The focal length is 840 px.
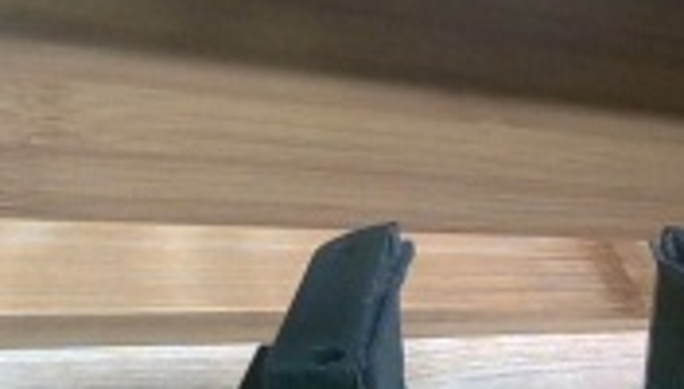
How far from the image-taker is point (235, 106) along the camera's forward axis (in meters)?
0.197

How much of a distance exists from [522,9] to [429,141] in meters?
0.085

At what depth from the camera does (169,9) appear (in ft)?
0.705

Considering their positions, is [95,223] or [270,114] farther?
[270,114]

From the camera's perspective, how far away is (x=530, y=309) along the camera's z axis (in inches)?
6.73

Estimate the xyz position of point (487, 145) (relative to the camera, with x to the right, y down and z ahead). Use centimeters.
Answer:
(3.8, -1.2, 21.5)

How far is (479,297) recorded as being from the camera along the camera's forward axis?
0.555 feet

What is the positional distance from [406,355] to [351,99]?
0.073 m

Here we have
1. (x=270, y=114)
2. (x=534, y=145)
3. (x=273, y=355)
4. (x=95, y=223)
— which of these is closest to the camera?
(x=273, y=355)

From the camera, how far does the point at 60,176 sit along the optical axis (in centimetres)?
16.7

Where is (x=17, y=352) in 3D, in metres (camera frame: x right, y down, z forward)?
(-0.053, 0.026, 0.143)

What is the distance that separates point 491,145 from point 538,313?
0.190ft

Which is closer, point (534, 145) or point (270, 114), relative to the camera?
point (270, 114)

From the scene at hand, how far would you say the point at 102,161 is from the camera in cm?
17.3

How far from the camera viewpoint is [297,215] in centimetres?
17.8

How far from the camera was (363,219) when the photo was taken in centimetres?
18.3

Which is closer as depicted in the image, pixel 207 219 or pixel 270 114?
pixel 207 219

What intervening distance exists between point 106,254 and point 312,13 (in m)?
0.105

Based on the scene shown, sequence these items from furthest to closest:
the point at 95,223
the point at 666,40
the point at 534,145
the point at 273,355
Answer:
the point at 666,40 > the point at 534,145 > the point at 95,223 > the point at 273,355

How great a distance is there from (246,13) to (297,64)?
0.068ft

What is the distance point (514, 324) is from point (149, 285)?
7.4 centimetres

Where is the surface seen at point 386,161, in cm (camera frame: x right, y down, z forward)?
(1.1, -0.7, 19.9)

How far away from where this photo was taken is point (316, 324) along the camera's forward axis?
0.272ft
